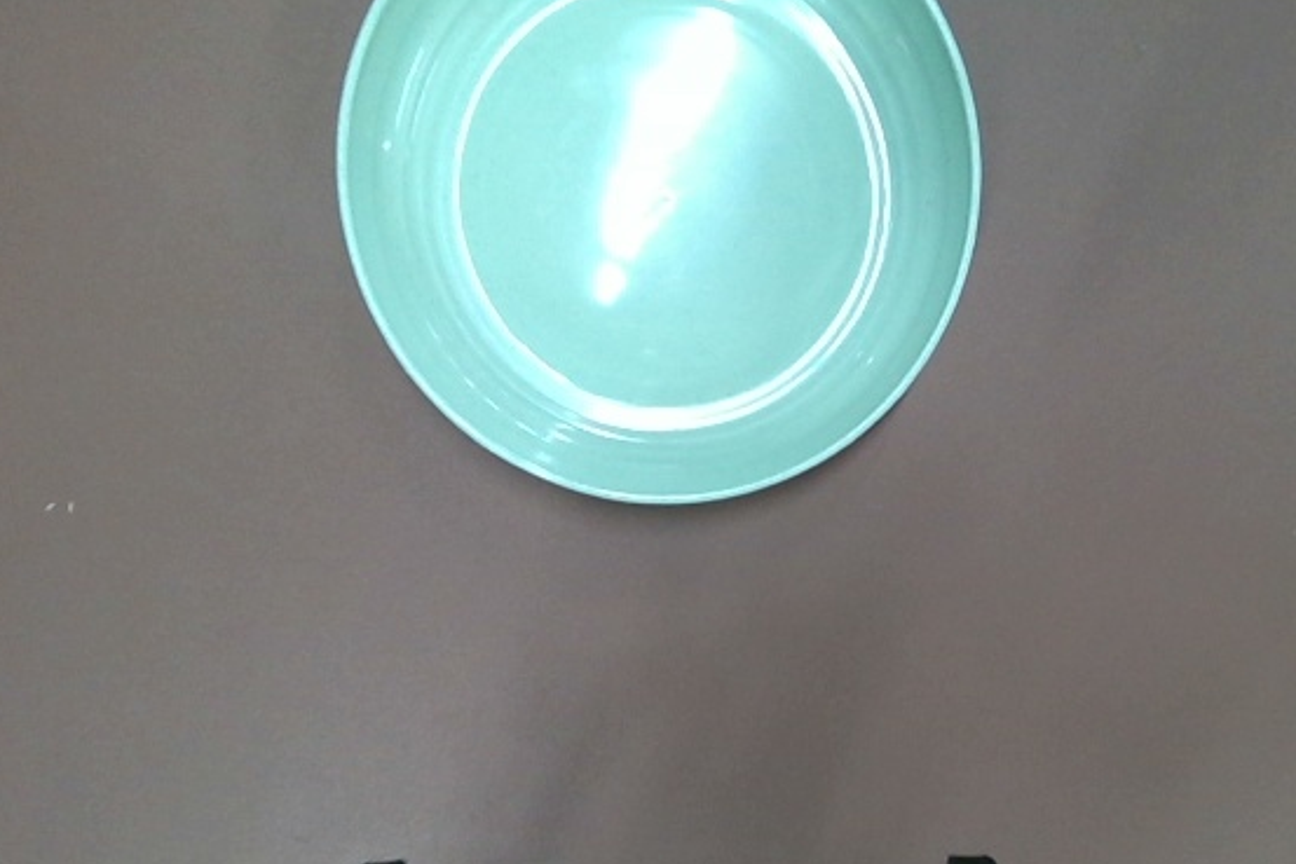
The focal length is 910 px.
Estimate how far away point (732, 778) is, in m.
0.344
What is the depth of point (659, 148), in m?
0.299
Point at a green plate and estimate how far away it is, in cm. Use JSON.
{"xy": [664, 218], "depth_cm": 30.3}
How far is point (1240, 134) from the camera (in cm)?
30.9
